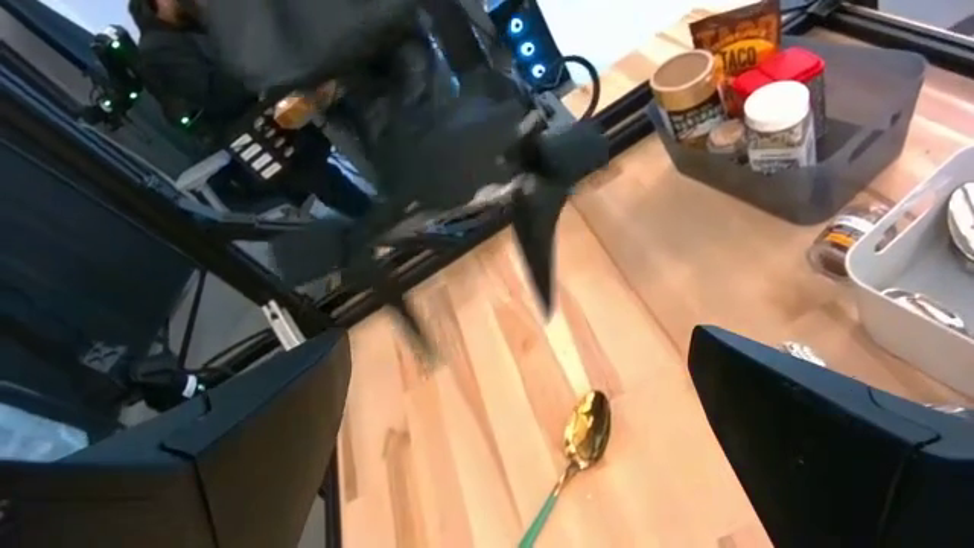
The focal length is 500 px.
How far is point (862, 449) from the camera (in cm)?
6.5
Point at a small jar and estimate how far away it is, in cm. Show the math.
Location: (857, 219)
Opposite edges: (822, 273), (864, 205)
Apparent size = √((864 − 822)² + (273 − 205)²) = 80 px
Physical size ≈ 6.0 cm
Distance = focal length × physical size ÷ apparent size = 500 × 6.0 ÷ 80 = 37.5 cm
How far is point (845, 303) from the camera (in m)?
0.385
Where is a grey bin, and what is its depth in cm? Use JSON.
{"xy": [874, 76], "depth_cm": 42.3}
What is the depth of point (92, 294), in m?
2.656
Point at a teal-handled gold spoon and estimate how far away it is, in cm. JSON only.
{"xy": [589, 425], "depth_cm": 40.7}
